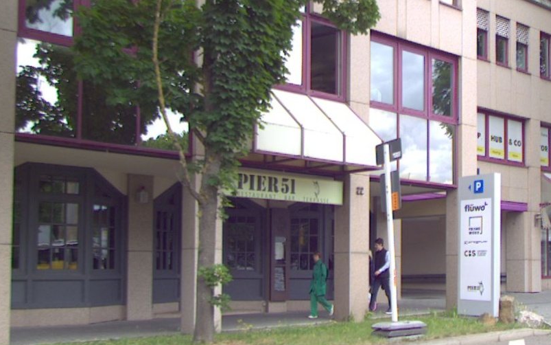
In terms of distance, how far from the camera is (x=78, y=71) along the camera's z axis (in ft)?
33.0

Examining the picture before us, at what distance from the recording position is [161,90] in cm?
990

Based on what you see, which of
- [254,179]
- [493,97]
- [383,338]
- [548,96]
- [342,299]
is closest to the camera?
[383,338]

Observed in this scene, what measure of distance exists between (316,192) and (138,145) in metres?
4.04

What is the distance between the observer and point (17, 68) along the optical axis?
11.5 meters

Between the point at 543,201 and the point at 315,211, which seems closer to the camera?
the point at 315,211

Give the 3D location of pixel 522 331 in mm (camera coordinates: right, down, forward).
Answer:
(4176, 2567, 11061)

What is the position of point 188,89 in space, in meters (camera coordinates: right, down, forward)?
(-1.34, -1.22, 10.93)

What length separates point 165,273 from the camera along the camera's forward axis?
16.2 m

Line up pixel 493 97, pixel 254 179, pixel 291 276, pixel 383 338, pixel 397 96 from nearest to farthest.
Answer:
1. pixel 383 338
2. pixel 254 179
3. pixel 397 96
4. pixel 291 276
5. pixel 493 97

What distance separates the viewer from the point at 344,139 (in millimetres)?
13498

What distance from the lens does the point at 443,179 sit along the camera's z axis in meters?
16.9

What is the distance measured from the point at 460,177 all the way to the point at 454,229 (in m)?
2.80

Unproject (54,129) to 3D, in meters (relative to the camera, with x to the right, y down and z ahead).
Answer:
(-3.64, -0.66, 11.75)

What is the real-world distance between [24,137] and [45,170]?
2592mm

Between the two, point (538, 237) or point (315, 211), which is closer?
point (315, 211)

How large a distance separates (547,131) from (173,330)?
17.9m

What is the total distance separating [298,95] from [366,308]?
4704mm

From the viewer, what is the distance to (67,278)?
46.9ft

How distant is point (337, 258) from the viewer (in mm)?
15108

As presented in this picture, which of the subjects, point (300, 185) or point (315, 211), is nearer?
point (300, 185)

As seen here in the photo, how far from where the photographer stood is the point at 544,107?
24637mm

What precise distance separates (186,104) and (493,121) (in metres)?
15.7
